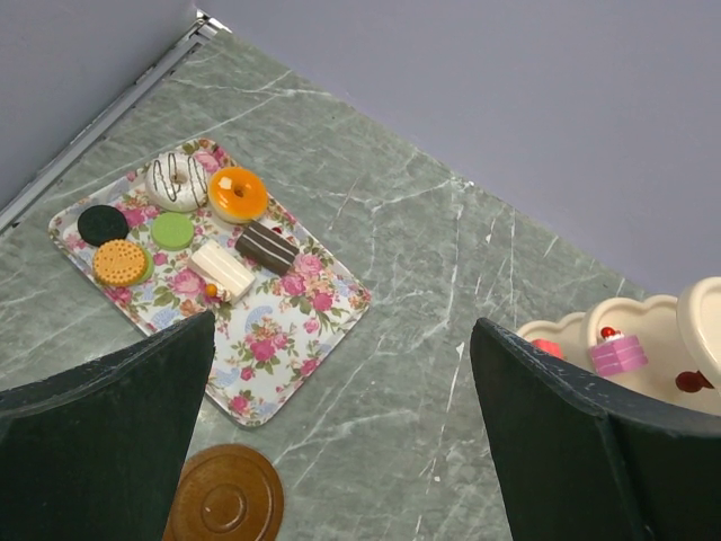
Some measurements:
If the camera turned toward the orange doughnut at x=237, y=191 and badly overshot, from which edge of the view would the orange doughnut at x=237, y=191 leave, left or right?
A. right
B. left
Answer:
A
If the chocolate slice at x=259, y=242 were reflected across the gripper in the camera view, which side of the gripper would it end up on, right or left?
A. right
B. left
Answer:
A
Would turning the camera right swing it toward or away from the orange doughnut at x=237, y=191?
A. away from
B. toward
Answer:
A
